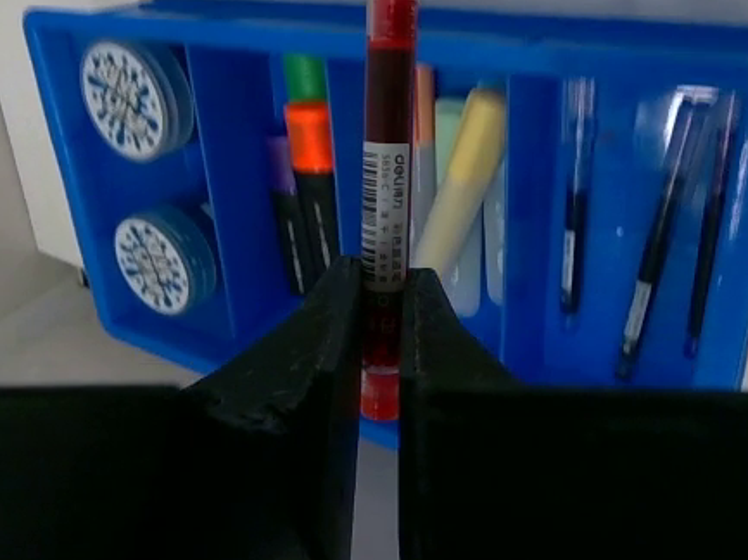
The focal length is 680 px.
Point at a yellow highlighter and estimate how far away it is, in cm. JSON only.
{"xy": [481, 137], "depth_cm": 28.7}
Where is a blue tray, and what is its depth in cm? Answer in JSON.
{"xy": [228, 44], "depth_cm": 28.0}
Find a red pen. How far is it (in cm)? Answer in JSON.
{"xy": [401, 18], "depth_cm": 12.1}
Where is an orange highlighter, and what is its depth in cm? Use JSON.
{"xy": [304, 116], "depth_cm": 33.7}
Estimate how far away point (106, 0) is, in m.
0.43
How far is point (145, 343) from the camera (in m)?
0.40
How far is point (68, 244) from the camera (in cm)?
56.2
